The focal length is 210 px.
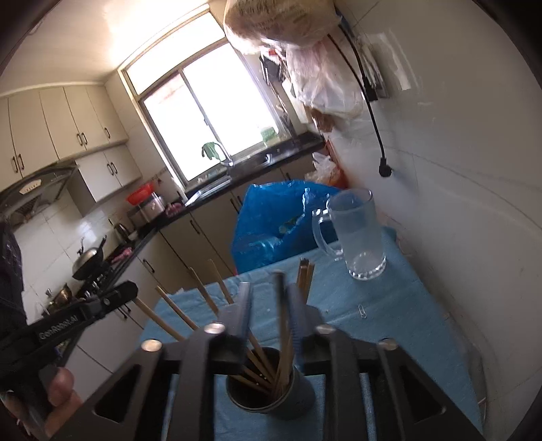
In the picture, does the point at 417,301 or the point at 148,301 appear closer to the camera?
the point at 417,301

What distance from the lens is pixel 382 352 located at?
0.198ft

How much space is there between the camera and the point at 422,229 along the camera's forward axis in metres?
0.412

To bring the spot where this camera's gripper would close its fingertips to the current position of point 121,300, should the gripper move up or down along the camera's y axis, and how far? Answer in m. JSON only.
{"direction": "down", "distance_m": 0.021}

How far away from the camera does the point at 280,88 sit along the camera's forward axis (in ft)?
4.470

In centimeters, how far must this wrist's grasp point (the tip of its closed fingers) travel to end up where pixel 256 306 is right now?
31.8

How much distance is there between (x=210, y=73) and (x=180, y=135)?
0.702 meters

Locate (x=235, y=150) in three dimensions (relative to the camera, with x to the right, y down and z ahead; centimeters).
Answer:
(-30.4, -82.3, 188.5)

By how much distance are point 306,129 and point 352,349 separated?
1.816 meters

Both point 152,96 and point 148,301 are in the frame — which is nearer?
point 148,301

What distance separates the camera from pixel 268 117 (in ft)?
5.584

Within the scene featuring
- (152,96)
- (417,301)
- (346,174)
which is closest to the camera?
(417,301)

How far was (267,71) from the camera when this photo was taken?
105.2cm

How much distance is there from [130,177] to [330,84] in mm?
2030

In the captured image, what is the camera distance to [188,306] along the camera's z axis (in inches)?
20.91

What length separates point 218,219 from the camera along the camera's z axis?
4.988 ft

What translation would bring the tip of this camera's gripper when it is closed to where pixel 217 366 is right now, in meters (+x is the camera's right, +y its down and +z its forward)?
(-0.019, 0.012, -0.065)

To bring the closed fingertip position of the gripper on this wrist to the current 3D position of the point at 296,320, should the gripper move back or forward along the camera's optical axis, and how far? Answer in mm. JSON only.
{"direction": "back", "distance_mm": 45}

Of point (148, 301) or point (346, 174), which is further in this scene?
point (148, 301)

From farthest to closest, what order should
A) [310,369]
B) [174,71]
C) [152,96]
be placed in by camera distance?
[152,96]
[174,71]
[310,369]

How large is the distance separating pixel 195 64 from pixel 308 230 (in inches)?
79.50

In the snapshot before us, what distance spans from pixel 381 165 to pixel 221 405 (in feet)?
2.071

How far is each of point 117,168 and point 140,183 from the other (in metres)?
0.397

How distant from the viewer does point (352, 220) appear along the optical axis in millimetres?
298

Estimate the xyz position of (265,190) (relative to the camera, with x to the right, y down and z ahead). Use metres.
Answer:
(-0.007, -0.156, 0.724)

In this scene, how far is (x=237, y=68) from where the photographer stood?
57.09 inches

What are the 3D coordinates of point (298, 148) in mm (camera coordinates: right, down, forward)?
(218, -597, 1338)
